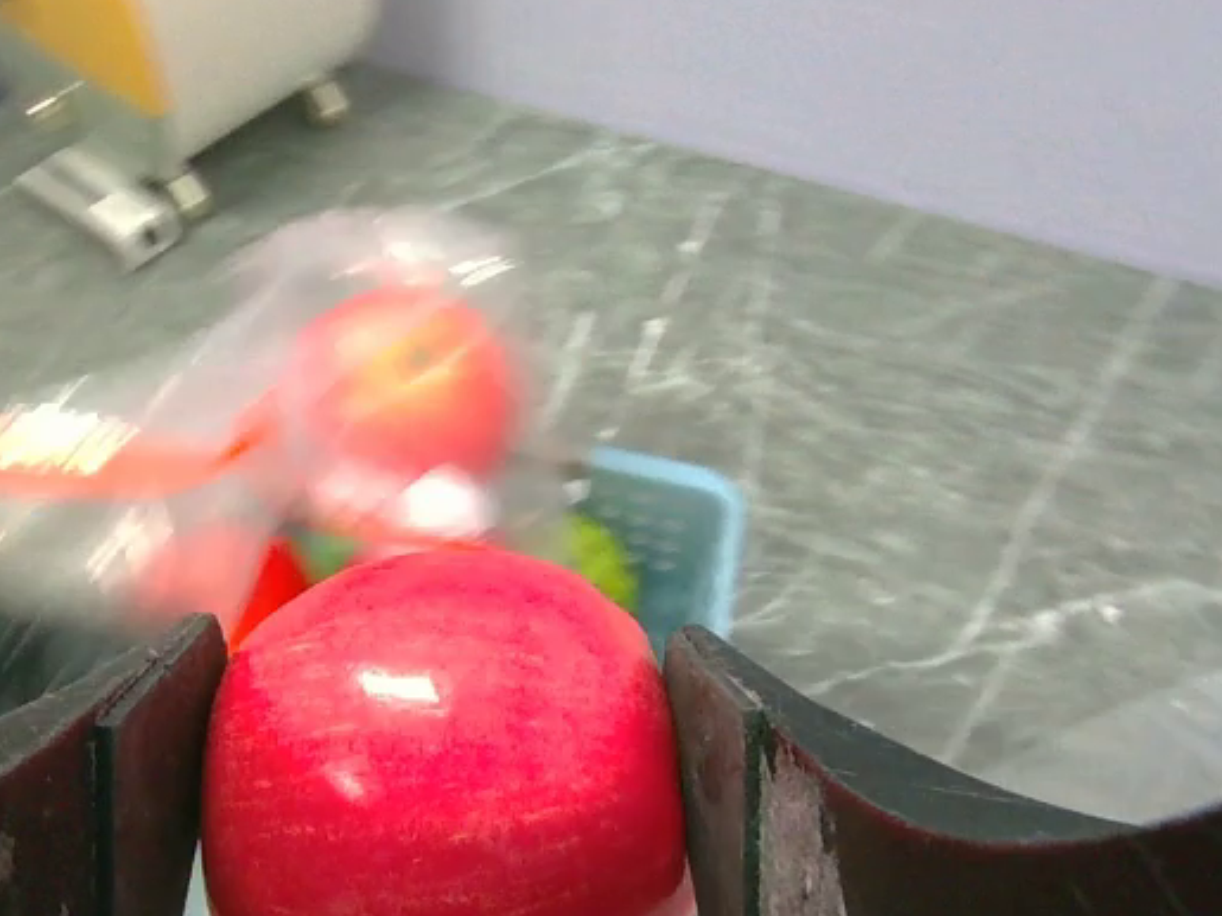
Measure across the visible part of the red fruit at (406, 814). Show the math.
Real size ≈ 6.3 cm
Edges: (206, 837), (677, 785)
Apparent size = √((677 − 206)² + (837 − 785)²) = 474 px
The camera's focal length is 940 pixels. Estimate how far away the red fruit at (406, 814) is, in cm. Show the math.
Depth = focal length × real size ÷ apparent size = 940 × 6.3 ÷ 474 = 12.5 cm
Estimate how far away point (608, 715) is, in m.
0.127
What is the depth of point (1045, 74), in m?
0.500
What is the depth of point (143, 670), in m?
0.118
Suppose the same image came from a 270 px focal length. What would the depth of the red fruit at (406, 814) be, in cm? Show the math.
Depth = focal length × real size ÷ apparent size = 270 × 6.3 ÷ 474 = 3.6 cm
